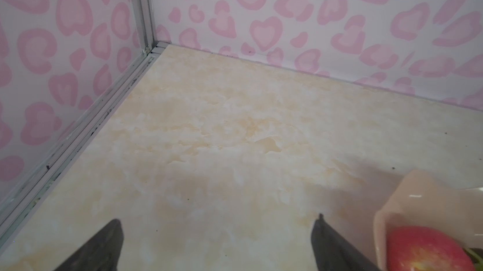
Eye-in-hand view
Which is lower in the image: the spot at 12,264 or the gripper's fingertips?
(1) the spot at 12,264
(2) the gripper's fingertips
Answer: (1) the spot at 12,264
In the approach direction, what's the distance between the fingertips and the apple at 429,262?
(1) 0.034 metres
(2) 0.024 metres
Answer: (1) 0.034 metres
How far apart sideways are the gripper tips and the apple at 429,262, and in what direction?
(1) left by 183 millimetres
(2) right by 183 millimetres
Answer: (2) right by 183 millimetres
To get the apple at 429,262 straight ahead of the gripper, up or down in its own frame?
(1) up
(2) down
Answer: (2) down
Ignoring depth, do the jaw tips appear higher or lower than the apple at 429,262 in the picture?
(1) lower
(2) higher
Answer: (2) higher
